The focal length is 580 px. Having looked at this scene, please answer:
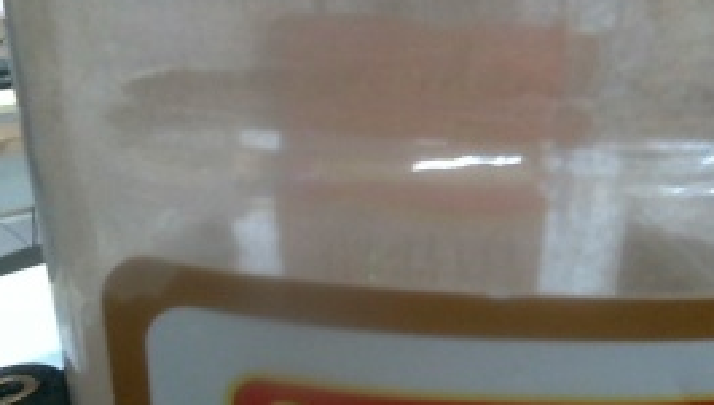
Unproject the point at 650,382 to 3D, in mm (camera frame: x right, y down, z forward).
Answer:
(27, 16, 51)

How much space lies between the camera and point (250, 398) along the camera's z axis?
55 mm

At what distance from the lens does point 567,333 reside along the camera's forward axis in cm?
5.1

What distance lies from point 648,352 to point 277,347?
0.111 ft

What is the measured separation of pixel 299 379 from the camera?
0.053 metres

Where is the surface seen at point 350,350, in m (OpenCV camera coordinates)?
(-0.001, 0.014, 0.053)

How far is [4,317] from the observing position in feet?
1.025

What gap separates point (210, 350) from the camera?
55mm

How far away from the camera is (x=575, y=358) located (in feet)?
0.167

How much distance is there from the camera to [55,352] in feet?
0.926

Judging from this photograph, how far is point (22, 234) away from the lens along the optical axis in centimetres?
178.0
